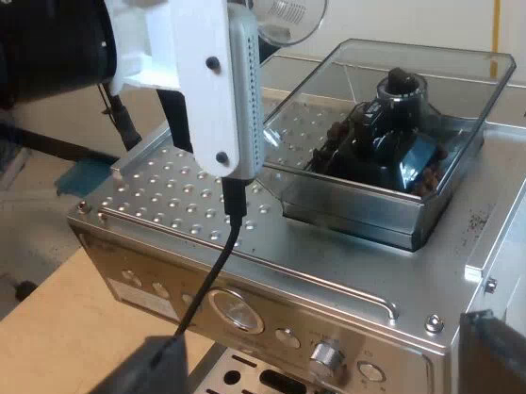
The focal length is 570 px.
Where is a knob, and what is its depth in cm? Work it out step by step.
Pixel: (327, 358)
Edges: (312, 353), (336, 369)
Size in pixels = √((336 − 312)² + (369 − 353)²) = 29 px
Physical size ≈ 1.9 cm
Distance = focal length × physical size ÷ size in pixels = 570 × 1.9 ÷ 29 = 37.3 cm
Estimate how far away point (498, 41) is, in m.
1.132
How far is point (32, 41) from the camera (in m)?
0.253
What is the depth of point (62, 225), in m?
2.228
